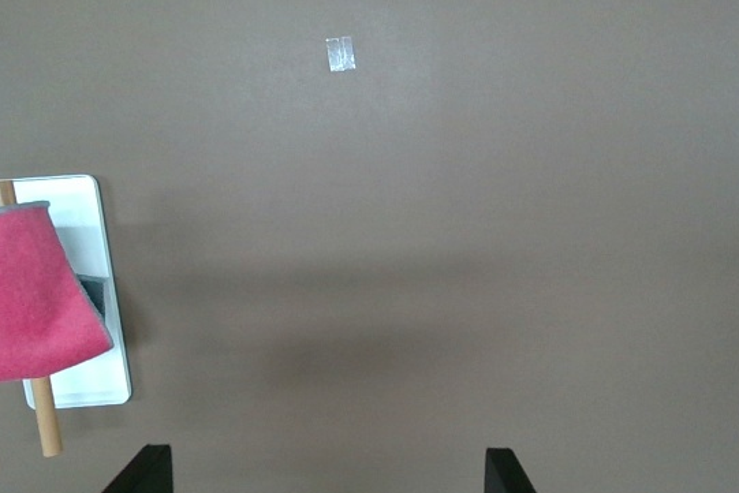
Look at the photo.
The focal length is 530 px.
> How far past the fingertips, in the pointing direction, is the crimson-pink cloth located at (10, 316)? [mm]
Approx. 252 mm
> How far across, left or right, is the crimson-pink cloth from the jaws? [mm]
272 mm left
